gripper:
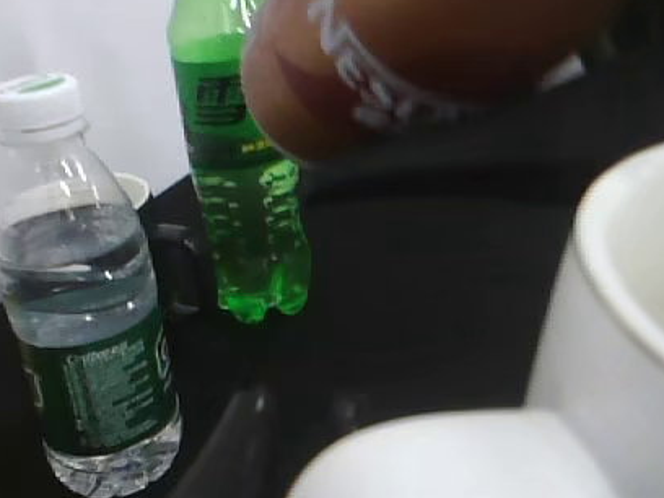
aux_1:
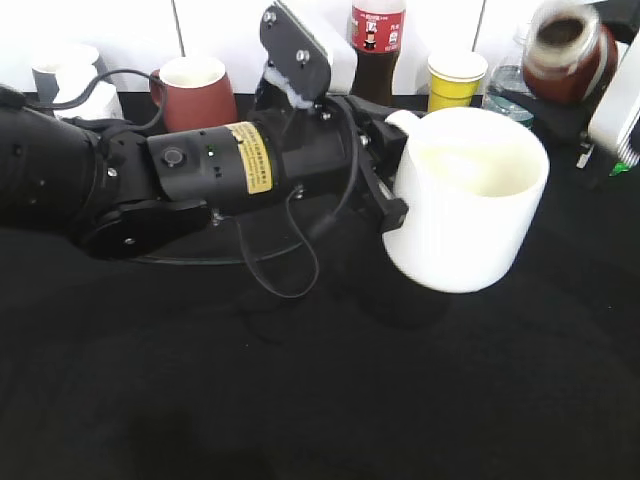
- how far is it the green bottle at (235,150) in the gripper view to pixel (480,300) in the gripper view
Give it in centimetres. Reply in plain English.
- Straight-line distance, the green bottle at (235,150) in the gripper view to pixel (480,300) in the gripper view: 16.2 centimetres.
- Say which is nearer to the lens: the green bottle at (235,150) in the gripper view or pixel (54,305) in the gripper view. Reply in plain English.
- Out of the green bottle at (235,150) in the gripper view and pixel (54,305) in the gripper view, closest to the camera is pixel (54,305) in the gripper view.
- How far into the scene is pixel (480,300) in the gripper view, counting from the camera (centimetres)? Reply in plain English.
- Measured from the camera, pixel (480,300) in the gripper view is 45.6 centimetres away.
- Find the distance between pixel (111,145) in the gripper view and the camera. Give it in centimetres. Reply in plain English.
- Pixel (111,145) in the gripper view appears at a camera distance of 57.4 centimetres.
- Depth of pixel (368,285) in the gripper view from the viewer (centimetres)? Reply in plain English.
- The range from the camera to pixel (368,285) in the gripper view is 48.0 centimetres.
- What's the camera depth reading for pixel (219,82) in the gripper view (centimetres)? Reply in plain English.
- The distance between the lens and pixel (219,82) in the gripper view is 38.9 centimetres.
